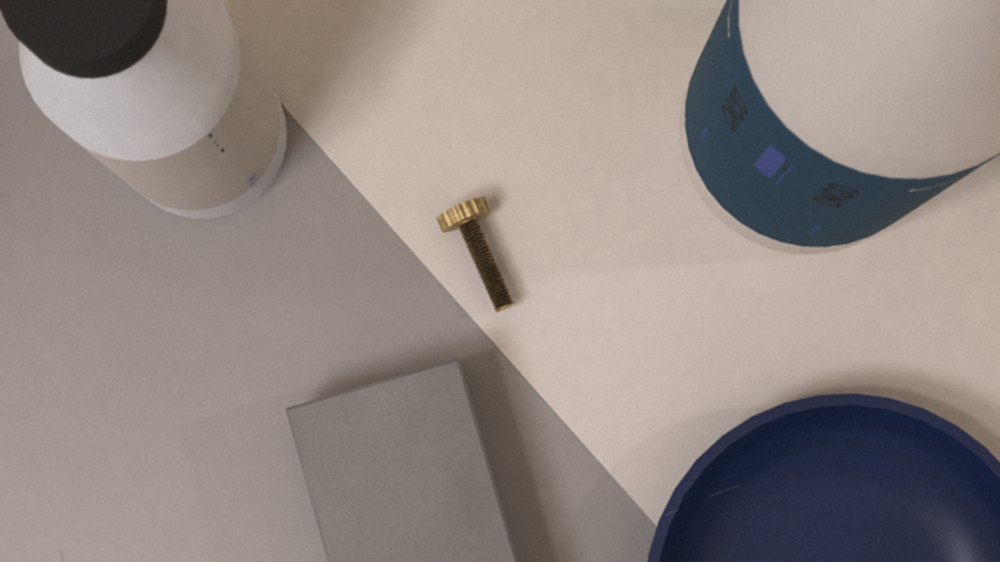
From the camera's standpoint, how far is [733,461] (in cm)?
44.5

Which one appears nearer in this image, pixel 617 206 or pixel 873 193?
pixel 873 193

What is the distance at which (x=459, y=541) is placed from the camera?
43.0 cm

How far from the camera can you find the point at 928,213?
0.468 meters

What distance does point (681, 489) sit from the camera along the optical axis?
438mm

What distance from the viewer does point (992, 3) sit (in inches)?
11.65

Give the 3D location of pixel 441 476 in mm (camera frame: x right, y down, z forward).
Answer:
(-15, 49, 432)

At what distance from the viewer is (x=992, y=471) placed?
439mm

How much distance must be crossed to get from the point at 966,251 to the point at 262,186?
0.191 m

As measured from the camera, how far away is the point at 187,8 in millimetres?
354

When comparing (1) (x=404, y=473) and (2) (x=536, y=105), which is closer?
(1) (x=404, y=473)

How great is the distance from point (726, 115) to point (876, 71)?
3.06 inches

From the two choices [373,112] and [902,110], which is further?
[373,112]

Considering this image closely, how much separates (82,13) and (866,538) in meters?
0.247

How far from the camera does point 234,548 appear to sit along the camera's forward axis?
457 millimetres

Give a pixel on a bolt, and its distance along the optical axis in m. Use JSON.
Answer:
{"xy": [478, 247], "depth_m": 0.457}

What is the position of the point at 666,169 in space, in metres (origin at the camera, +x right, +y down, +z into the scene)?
(0.045, -0.030, 0.469)

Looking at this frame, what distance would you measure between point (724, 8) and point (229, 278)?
0.522 feet
